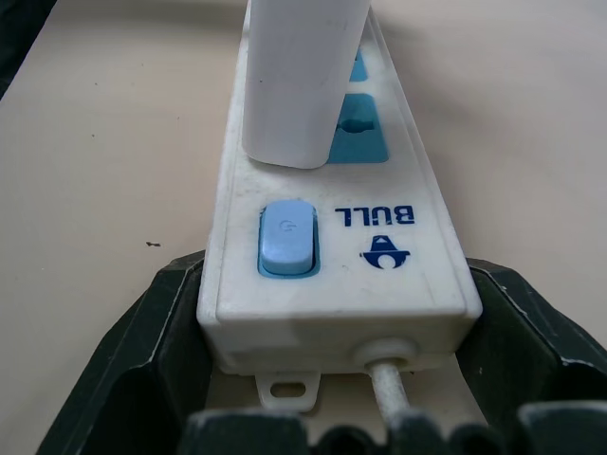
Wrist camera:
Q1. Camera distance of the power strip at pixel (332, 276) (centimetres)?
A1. 7.3 centimetres.

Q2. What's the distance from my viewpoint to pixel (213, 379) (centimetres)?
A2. 9.0 centimetres.

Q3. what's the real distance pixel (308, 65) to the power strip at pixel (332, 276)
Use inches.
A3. 1.7 inches.

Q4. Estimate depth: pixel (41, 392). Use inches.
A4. 3.1 inches.

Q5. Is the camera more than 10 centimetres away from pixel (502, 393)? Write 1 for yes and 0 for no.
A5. 0

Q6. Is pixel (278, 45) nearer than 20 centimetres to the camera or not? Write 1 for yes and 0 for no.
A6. 1

